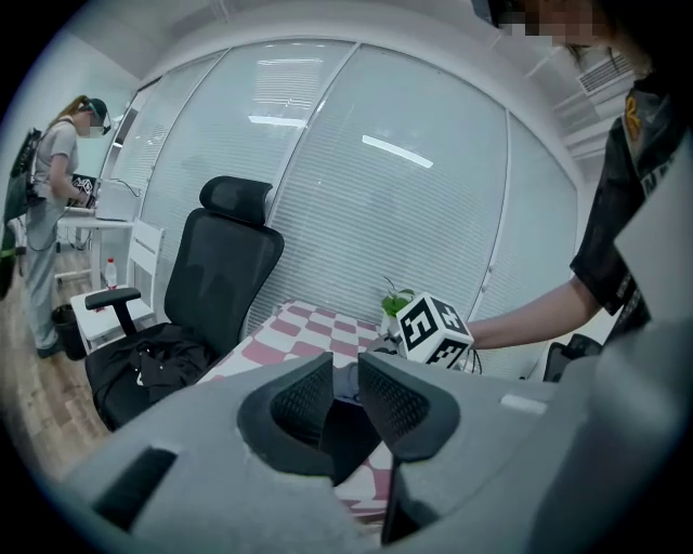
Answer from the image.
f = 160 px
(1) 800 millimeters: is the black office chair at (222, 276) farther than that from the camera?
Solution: no
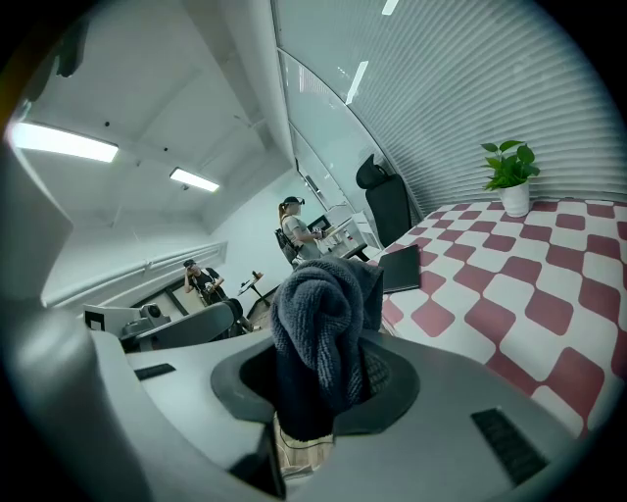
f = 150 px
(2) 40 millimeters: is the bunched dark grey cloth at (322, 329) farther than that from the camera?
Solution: yes
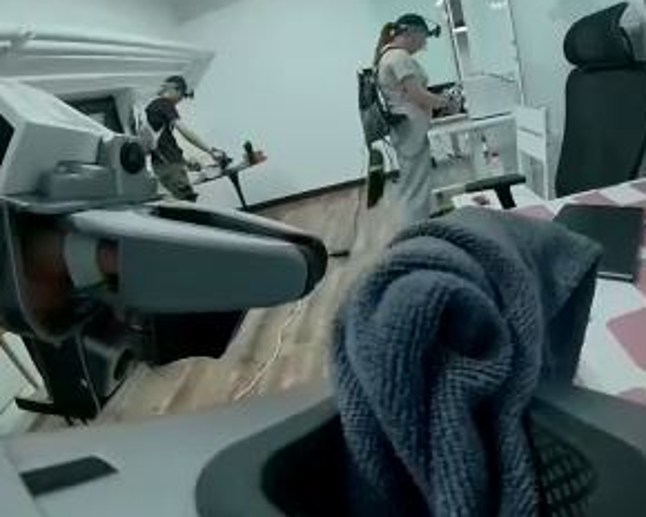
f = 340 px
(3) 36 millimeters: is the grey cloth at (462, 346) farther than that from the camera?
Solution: yes
